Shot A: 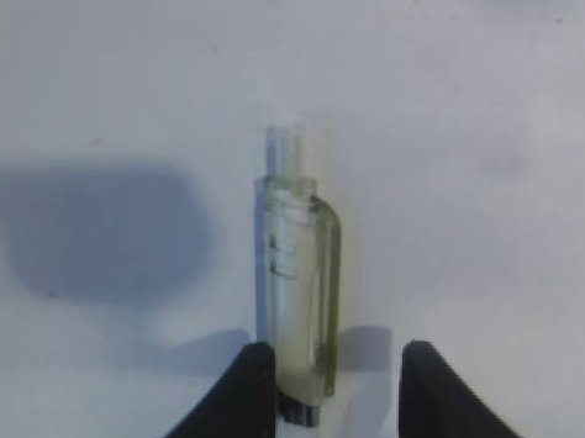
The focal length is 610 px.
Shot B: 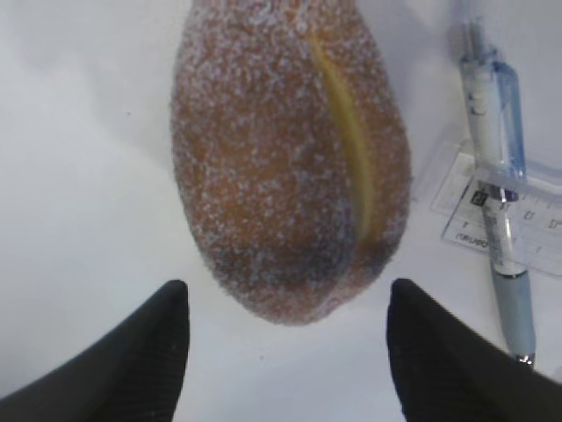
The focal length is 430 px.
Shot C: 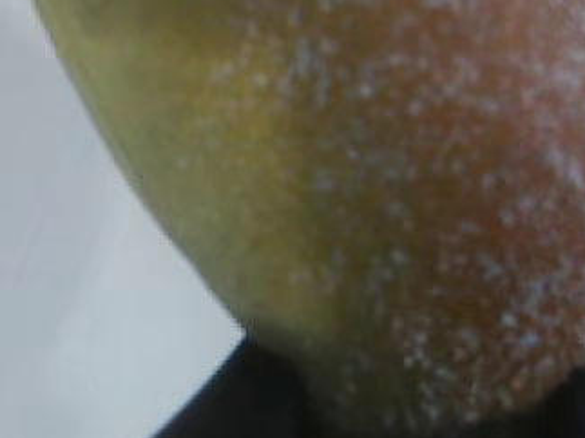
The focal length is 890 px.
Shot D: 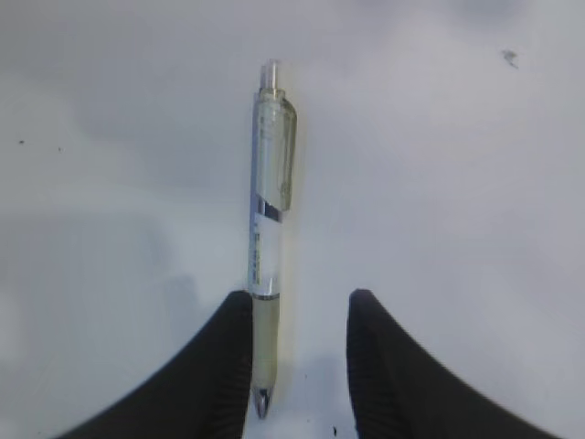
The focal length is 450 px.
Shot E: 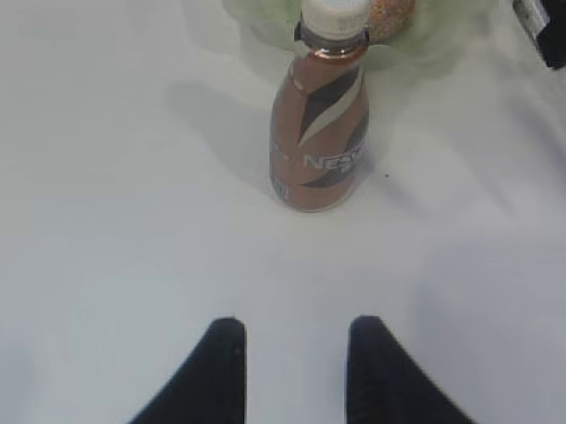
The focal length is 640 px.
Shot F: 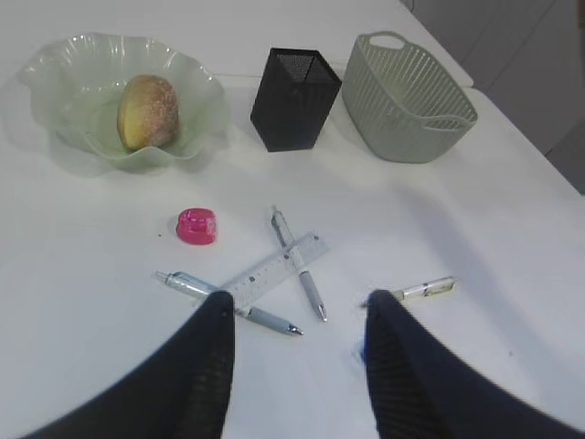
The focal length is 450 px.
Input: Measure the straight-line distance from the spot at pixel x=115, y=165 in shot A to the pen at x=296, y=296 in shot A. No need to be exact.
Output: ~2 inches
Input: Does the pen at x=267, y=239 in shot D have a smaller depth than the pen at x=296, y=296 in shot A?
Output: No
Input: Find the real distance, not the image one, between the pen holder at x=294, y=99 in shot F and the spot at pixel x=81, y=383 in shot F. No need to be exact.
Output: ~14 inches
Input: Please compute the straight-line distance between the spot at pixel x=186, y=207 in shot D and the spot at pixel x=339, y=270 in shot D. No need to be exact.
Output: ~3 inches
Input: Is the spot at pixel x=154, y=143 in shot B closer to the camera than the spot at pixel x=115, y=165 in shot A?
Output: No
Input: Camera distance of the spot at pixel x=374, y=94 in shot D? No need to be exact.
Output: ~7 inches
